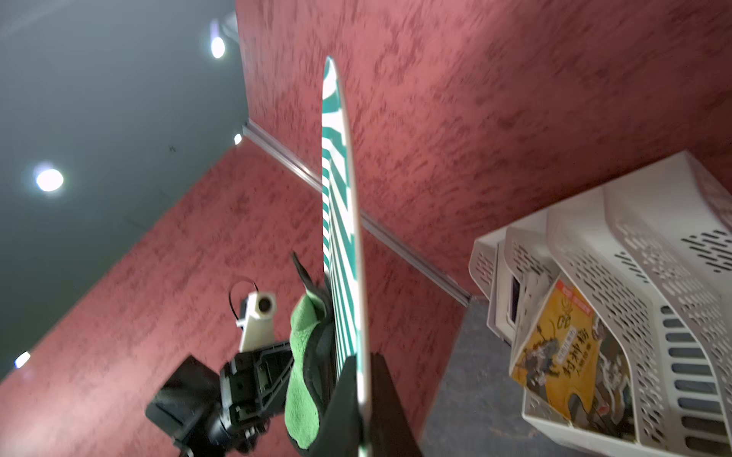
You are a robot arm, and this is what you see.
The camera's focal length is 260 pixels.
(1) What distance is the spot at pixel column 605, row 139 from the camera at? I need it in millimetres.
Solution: Somewhere near 339 mm.
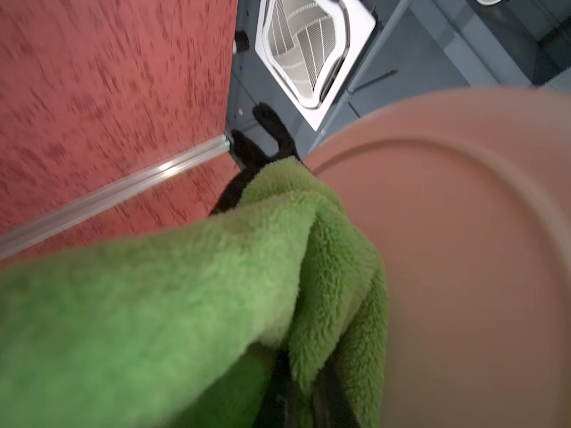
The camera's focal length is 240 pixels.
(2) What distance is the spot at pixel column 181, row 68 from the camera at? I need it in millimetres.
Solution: Somewhere near 494 mm.
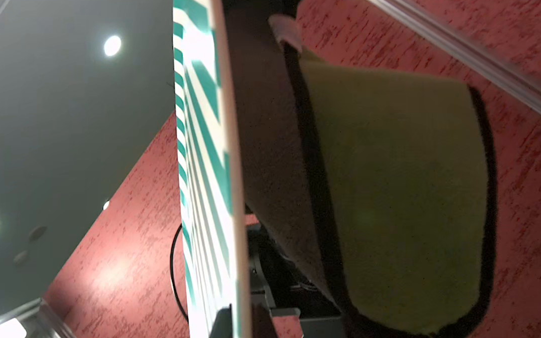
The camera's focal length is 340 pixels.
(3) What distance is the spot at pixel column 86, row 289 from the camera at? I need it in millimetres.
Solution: Somewhere near 806 mm.
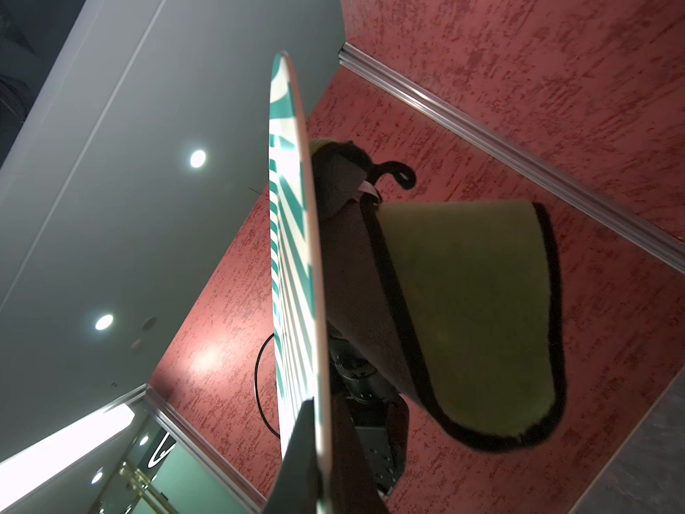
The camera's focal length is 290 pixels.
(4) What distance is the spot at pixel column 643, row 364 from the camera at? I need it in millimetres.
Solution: Somewhere near 673 mm.
